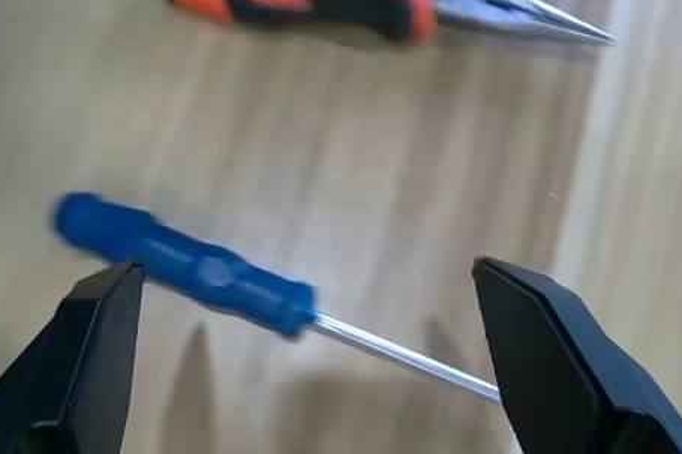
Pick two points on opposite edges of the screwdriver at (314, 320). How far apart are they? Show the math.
Real size ≈ 14.8 cm
Edges: (57, 205), (493, 401)
Size in the image = √((493 - 57)² + (401 - 205)²) = 478 px
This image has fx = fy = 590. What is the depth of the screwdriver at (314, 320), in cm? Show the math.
Depth = focal length × real size / size in the image = 590 × 14.8 / 478 = 18.3 cm
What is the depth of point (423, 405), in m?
0.189
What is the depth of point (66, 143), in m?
0.207
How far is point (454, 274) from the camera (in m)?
0.194
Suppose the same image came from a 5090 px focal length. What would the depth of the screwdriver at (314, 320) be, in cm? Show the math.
Depth = focal length × real size / size in the image = 5090 × 14.8 / 478 = 157.6 cm
